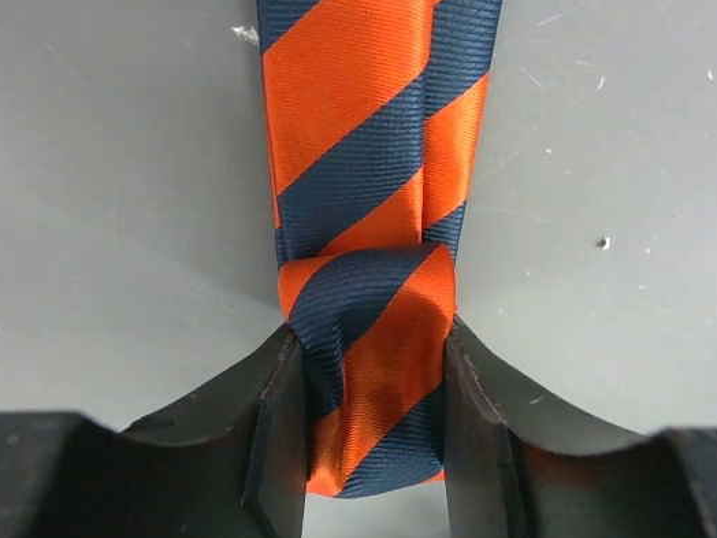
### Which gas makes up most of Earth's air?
Nitrogen

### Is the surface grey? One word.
Yes

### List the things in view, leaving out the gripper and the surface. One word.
Tie

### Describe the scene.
A piece of striped orange and navy fabric, which looks like a tie, lies on a grey surface marked with small specks and scratches. Its near end is folded or rolled over and sits between two dark gripper fingers.

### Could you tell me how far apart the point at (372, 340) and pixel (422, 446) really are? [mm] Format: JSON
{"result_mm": 30}

